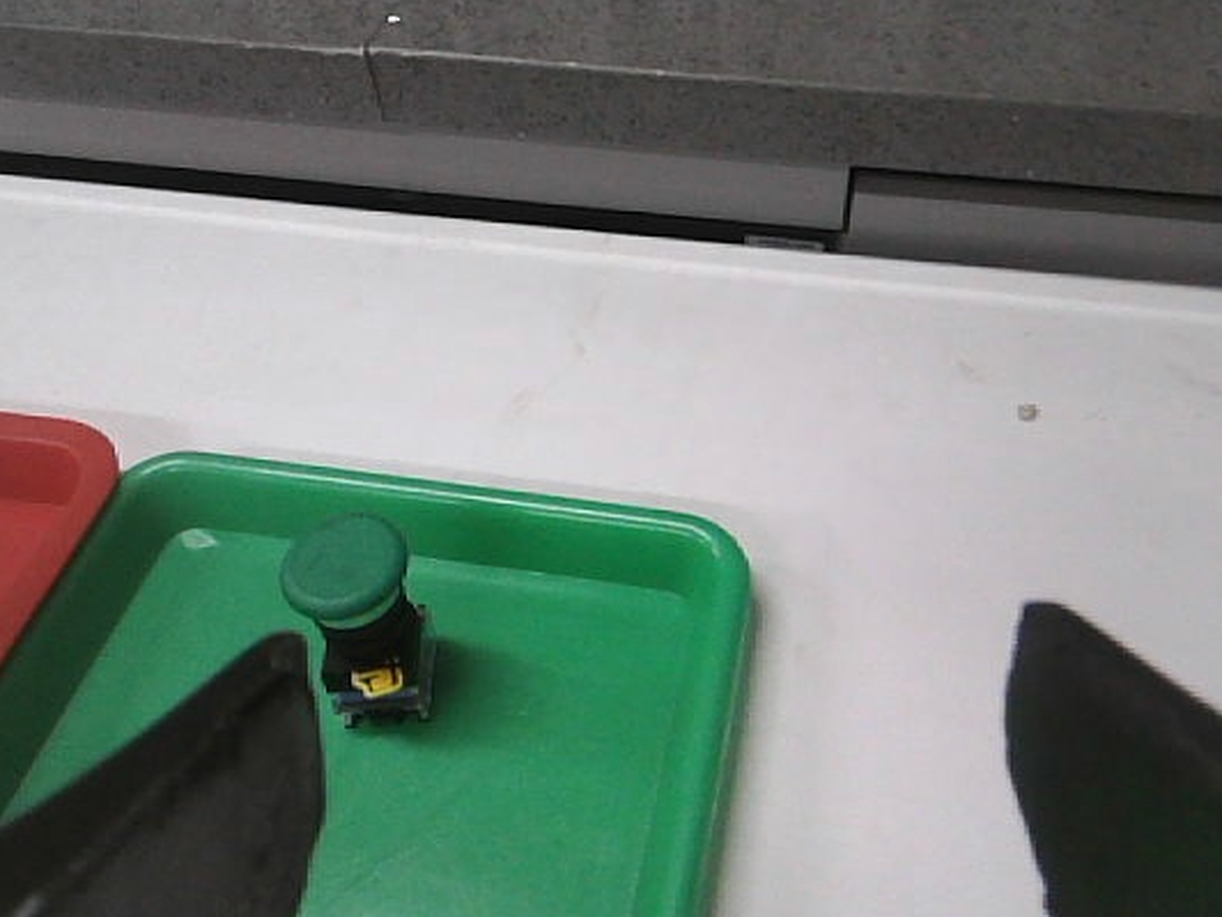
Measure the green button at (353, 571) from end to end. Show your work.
True size ≈ 3.7 cm
Edge pixels: (281, 571), (405, 571)
Apparent size = 405 - 281 = 124 px
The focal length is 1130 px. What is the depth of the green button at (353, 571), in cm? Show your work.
Depth = focal length · true size / apparent size = 1130 · 3.7 / 124 = 33.7 cm
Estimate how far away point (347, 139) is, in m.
0.577
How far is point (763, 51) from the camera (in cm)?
50.8
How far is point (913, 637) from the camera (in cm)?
41.3
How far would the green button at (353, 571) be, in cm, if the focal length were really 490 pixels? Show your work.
Depth = focal length · true size / apparent size = 490 · 3.7 / 124 = 14.6 cm
